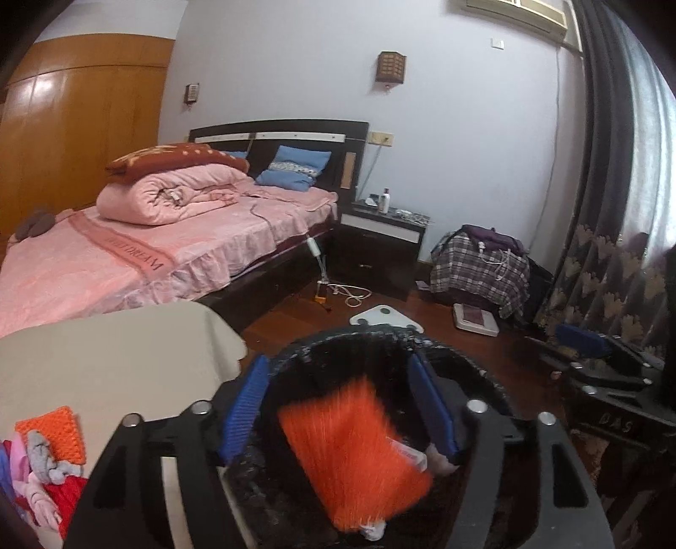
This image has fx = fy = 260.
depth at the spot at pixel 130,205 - 2.5 ft.
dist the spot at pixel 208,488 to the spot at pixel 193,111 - 10.1 ft.
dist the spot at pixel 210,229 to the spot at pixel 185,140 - 7.1 ft.
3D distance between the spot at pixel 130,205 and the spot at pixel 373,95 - 5.2 ft.
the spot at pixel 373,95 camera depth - 4.5 ft.
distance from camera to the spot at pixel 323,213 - 5.0 ft.
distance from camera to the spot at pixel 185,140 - 6.9 ft.
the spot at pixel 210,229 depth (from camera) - 2.9 ft.
